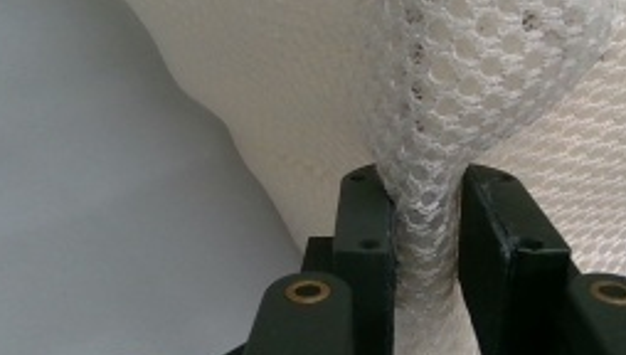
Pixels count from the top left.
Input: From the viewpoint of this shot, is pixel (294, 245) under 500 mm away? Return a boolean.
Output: True
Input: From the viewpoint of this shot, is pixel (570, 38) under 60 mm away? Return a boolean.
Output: False
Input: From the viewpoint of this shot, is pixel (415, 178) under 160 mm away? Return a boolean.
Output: True
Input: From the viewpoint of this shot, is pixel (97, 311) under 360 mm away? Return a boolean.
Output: True
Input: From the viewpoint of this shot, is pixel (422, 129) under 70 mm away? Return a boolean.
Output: False
